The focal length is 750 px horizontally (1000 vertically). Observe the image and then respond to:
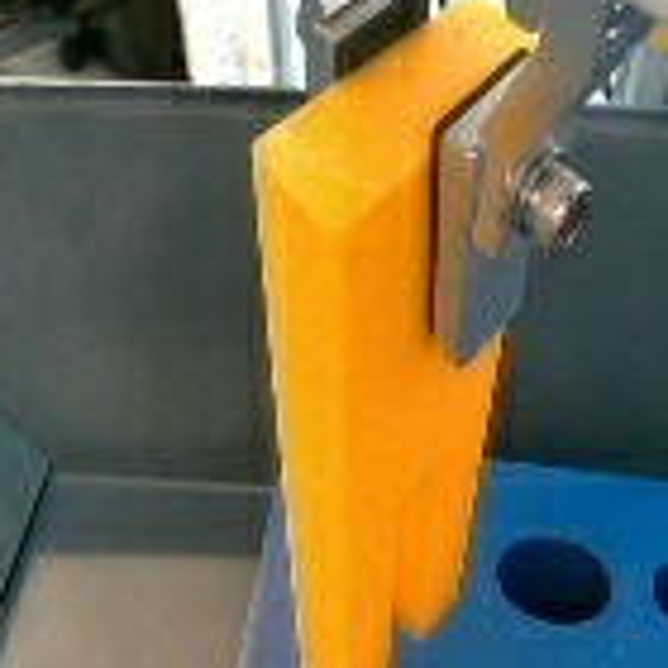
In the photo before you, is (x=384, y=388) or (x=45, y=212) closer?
(x=384, y=388)

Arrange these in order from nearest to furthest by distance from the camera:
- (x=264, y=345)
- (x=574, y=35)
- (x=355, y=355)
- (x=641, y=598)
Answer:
(x=574, y=35) < (x=355, y=355) < (x=641, y=598) < (x=264, y=345)

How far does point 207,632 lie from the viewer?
341 millimetres

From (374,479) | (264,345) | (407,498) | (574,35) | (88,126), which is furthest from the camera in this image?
(264,345)

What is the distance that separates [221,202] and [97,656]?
6.43 inches

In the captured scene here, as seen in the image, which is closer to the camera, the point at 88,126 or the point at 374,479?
the point at 374,479

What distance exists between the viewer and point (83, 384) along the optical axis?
0.377 m

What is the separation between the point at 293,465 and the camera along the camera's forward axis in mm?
162

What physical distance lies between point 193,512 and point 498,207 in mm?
289

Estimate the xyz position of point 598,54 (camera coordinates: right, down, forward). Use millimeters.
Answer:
(35, -28, 99)

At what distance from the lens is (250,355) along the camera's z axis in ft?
1.191

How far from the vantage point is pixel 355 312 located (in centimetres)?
13.2

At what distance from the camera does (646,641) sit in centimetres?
27.3

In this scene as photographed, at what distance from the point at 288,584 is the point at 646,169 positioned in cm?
20.0

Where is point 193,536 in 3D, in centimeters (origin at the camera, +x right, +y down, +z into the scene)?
(-7.0, 7.6, 37.1)

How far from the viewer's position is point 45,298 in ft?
1.188

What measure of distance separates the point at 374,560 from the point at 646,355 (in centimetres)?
21.8

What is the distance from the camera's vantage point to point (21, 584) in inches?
14.18

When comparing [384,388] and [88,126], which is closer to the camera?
[384,388]

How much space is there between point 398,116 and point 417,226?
0.048 ft

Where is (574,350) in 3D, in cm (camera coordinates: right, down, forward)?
(11.4, 0.6, 34.7)

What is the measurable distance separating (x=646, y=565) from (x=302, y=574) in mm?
175

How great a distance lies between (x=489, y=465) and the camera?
0.325 meters
